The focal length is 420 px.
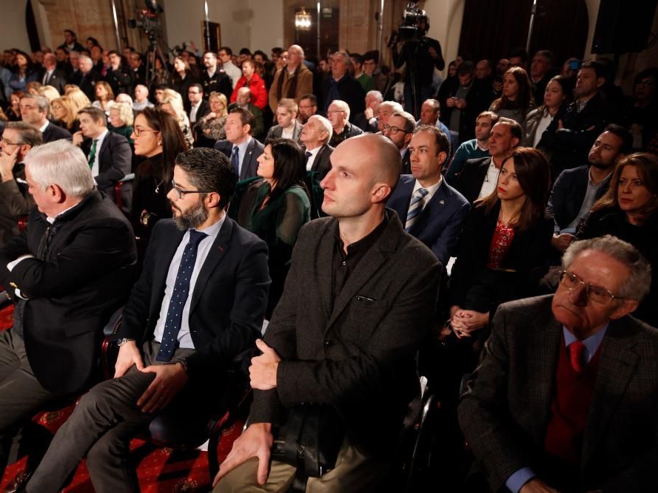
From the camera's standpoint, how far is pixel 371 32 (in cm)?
1016

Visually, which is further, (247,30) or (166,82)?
(247,30)

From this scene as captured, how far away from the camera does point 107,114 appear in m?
6.34

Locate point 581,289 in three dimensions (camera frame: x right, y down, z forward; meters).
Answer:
(0.78, 0.13, 1.28)

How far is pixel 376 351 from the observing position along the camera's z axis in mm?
1397

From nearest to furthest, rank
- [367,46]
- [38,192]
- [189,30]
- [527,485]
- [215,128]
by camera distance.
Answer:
[527,485], [38,192], [215,128], [367,46], [189,30]

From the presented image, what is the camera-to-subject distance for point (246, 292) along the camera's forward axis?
6.16 ft

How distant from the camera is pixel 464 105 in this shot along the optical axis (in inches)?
211

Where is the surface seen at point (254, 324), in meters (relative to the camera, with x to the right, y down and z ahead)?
(-0.32, 0.34, 1.86)

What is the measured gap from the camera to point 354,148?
1.50m

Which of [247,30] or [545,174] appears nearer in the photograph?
[545,174]

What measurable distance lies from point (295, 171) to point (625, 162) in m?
1.92

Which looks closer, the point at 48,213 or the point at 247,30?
the point at 48,213

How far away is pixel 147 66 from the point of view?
8.52m

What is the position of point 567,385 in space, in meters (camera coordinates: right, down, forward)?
(0.77, 0.45, 1.33)

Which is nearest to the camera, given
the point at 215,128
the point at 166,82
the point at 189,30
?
the point at 215,128

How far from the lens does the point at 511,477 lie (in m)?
1.27

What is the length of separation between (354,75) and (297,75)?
1.32 metres

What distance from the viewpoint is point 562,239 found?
2607 mm

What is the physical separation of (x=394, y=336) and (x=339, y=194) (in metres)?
0.52

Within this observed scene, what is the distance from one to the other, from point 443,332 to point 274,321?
0.94 meters

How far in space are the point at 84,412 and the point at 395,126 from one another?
124 inches

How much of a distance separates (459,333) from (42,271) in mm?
1875
